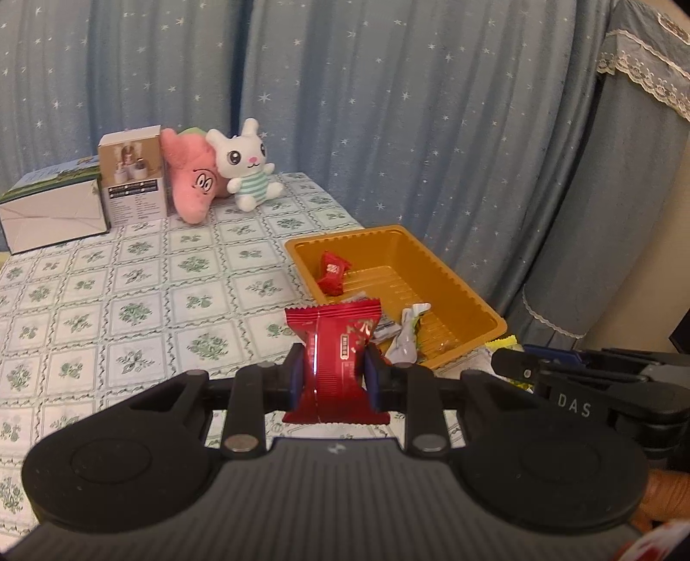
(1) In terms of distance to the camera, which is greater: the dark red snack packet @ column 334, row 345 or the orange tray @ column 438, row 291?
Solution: The orange tray, by depth.
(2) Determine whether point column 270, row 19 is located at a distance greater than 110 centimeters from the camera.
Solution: No.
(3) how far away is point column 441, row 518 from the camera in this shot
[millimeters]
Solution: I'd say 39 millimeters.
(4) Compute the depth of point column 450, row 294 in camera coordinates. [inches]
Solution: About 17.7 inches from the camera.
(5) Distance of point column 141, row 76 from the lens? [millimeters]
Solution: Somewhere near 633 millimeters.
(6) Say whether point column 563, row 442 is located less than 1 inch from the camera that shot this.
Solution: No.
